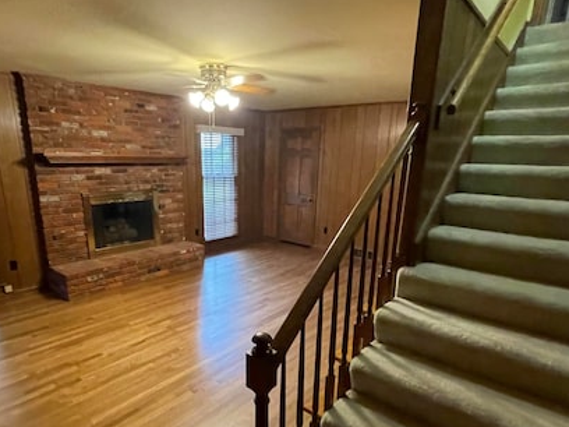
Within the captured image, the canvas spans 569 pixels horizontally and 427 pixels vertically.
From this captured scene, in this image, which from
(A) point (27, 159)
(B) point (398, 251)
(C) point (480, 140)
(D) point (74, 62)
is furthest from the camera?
(A) point (27, 159)

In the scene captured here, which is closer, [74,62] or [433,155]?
[433,155]

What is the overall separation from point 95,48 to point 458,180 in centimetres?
278

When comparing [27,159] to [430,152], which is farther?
[27,159]

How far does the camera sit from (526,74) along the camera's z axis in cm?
289

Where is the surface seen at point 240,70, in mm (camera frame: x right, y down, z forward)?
(-436, -1314, 3672)

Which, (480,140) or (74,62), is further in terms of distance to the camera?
(74,62)

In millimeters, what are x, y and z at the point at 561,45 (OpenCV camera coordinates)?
(1970, -1174, 2988)

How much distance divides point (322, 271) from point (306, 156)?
5.36 meters

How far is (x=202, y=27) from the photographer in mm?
2525

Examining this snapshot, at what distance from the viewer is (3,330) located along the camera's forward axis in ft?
10.3

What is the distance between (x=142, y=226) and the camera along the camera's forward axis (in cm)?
512

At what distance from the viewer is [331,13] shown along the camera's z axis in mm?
2348

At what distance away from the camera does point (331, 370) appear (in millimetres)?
1634

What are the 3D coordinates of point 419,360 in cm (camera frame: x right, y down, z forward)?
(60, 68, 165)

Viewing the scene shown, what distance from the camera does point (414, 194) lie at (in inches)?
81.6

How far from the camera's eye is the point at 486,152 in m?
2.45

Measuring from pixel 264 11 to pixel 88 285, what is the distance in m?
3.37

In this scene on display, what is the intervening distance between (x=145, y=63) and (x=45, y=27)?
989mm

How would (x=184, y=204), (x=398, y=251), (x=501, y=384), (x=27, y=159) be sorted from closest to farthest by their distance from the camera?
1. (x=501, y=384)
2. (x=398, y=251)
3. (x=27, y=159)
4. (x=184, y=204)

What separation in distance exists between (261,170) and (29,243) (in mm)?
4082

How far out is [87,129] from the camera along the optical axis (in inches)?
175

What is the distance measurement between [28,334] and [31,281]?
3.94ft
